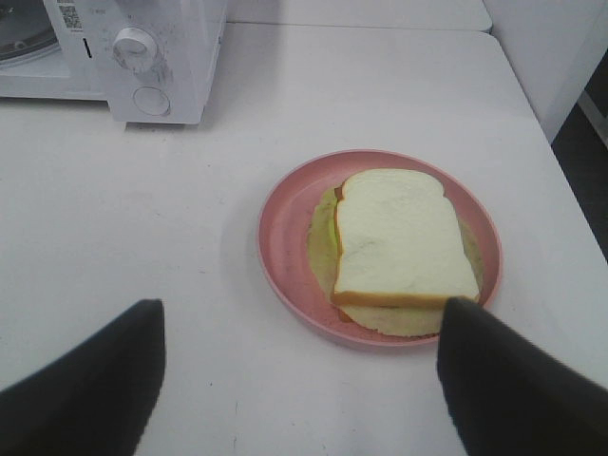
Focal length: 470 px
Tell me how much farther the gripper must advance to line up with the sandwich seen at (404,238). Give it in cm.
Approximately 24.0cm.
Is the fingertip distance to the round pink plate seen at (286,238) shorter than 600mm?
Yes.
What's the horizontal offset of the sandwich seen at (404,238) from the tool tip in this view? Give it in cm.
Right: 8.5cm.
